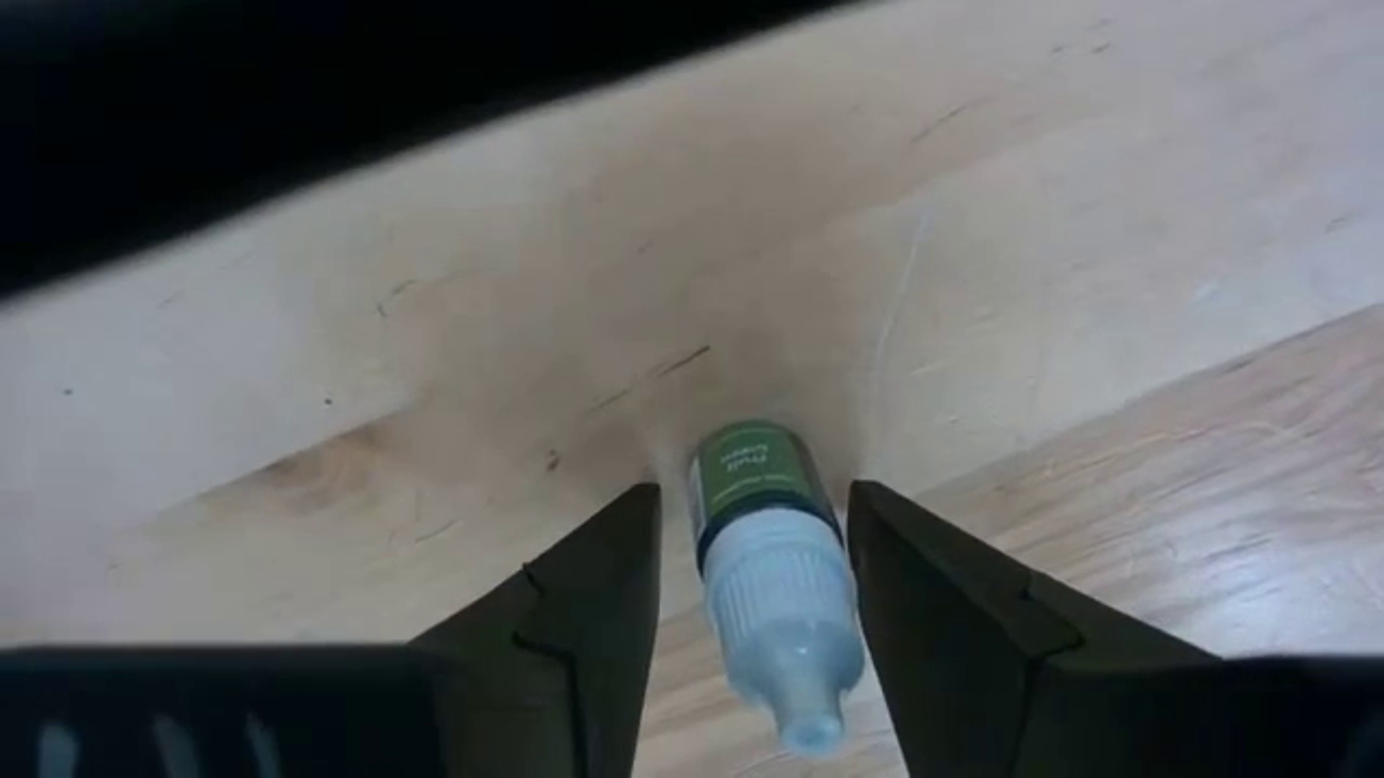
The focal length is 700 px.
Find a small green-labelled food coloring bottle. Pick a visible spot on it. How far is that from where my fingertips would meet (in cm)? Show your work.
Where the fingertips would meet: pixel (762, 518), depth ~ 11.0 cm
Small green-labelled food coloring bottle: pixel (762, 565), depth ~ 8.1 cm
Ahead = object depth - fingertip depth = 8.1 - 11.0 = -2.9 cm
Right of the fingertips ~ -0.3 cm
Down from the fingertips ~ 0.0 cm
Distance = sqrt(ahead**2 + right**2 + down**2) = sqrt((-2.9)**2 + (-0.3)**2 + 0.0**2) = 2.9 cm
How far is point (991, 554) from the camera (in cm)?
7.8
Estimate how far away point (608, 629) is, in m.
0.072
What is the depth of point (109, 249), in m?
0.096
